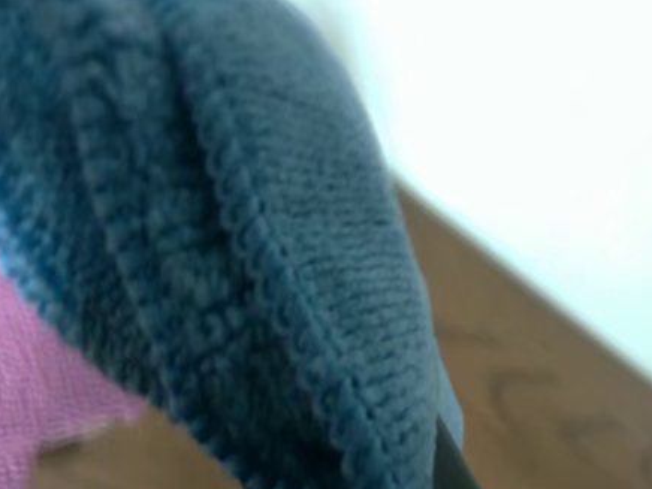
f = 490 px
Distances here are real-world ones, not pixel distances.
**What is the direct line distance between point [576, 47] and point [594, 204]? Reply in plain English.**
It's about 0.143 m.

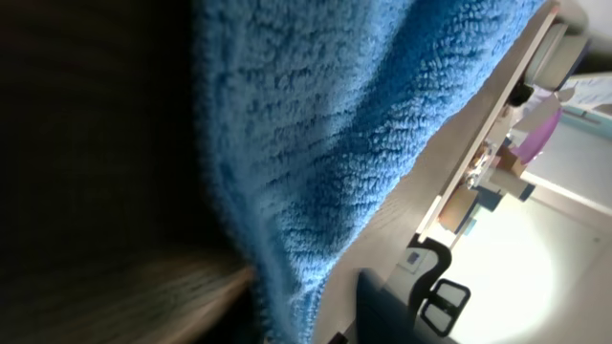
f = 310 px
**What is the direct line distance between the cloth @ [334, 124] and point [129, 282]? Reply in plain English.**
It's about 0.061 m.

